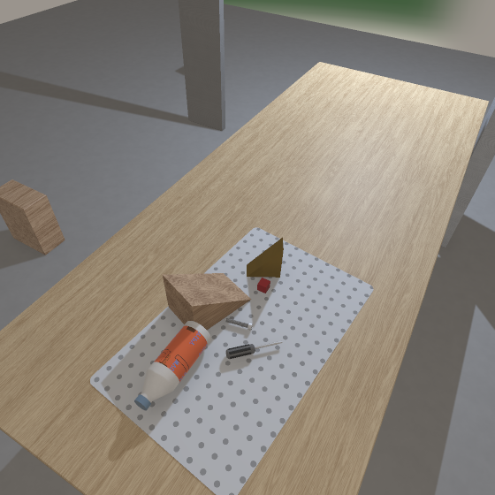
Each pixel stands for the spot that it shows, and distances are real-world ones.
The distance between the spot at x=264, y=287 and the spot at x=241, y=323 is 11.3 cm.
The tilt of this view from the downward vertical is 45 deg.
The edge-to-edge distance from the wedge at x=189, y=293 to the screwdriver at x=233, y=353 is 7.3 cm.
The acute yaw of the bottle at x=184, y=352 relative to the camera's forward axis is 29 deg.
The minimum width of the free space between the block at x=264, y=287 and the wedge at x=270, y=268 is 2.1 cm.
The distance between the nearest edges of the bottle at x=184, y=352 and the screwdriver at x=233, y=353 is 3.9 cm.
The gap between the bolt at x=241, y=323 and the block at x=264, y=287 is 10.0 cm.
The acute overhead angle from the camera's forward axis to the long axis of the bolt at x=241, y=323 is 74 deg.
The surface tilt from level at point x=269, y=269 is 90 deg.
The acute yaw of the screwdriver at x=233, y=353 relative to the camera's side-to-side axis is 15 deg.
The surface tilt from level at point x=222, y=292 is 35 deg.
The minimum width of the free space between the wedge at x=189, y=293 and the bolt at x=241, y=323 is 0.8 cm.
